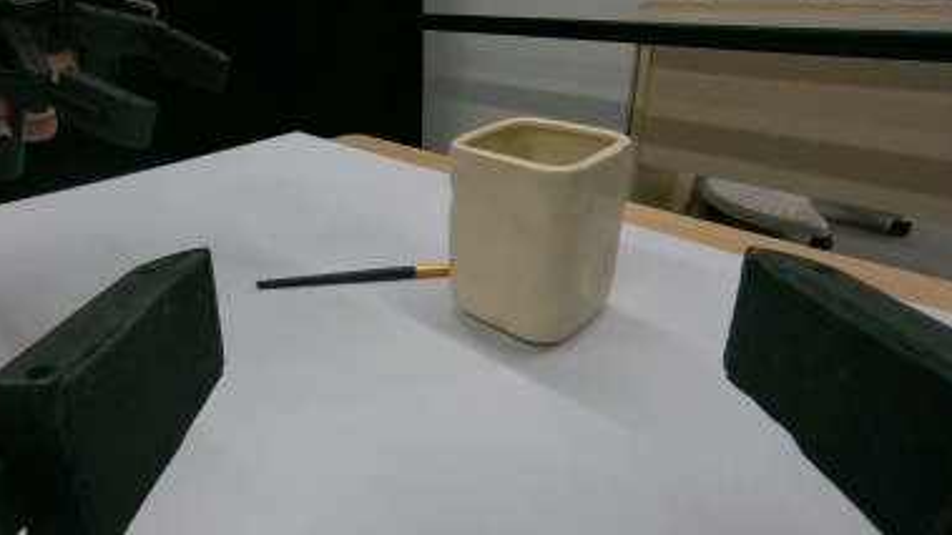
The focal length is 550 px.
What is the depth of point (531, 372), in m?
0.29
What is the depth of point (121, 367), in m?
0.07
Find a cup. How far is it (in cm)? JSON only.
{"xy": [538, 172], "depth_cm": 25.8}
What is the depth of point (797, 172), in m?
1.27
